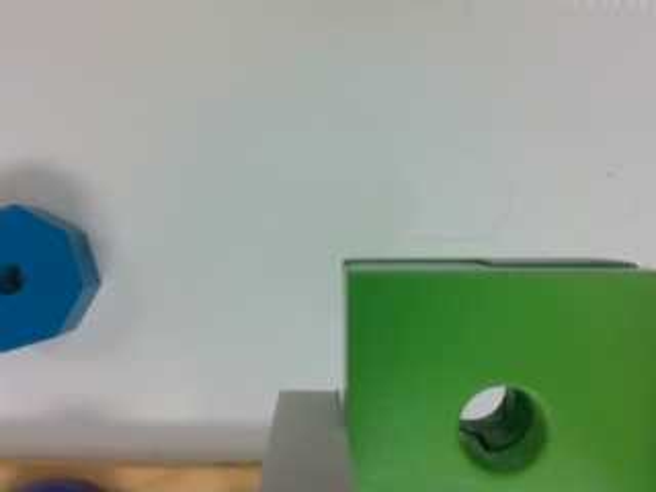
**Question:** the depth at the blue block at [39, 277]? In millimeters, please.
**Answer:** It's roughly 319 mm from the lens.

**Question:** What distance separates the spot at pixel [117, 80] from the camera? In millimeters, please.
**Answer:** I'd say 345 mm.

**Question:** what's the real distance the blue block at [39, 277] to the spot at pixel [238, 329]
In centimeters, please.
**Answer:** 10 cm

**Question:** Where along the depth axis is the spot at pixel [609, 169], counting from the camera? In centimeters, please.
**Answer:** Maybe 35 cm.

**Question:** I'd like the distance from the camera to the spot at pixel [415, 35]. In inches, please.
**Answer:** It's about 14 in away.

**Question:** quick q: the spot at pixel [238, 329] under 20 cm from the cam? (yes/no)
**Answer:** No

